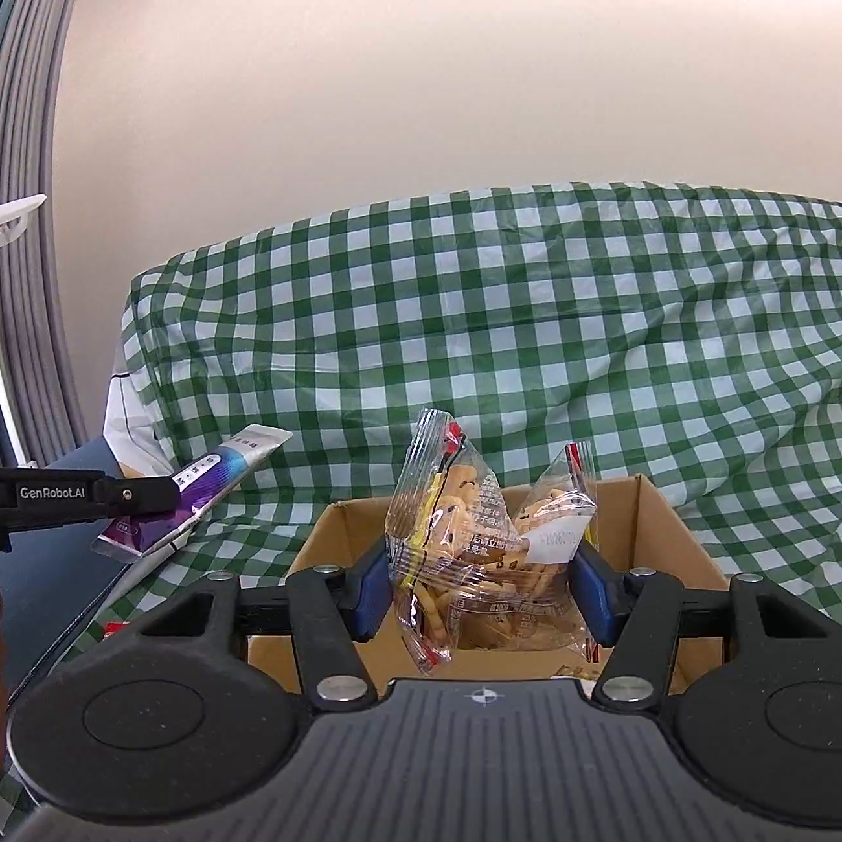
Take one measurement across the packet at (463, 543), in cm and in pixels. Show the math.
Actual size ≈ 4.9 cm
Edges: (387, 537), (574, 553)
Size in pixels = √((574 − 387)² + (553 − 537)²) = 188 px
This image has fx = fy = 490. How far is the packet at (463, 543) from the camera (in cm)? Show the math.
Depth = focal length × actual size ÷ size in pixels = 490 × 4.9 ÷ 188 = 12.8 cm
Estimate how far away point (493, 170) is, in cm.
72.7
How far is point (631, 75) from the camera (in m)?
0.677
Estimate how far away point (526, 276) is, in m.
0.640
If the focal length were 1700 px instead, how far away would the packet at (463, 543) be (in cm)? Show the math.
Depth = focal length × actual size ÷ size in pixels = 1700 × 4.9 ÷ 188 = 44.3 cm
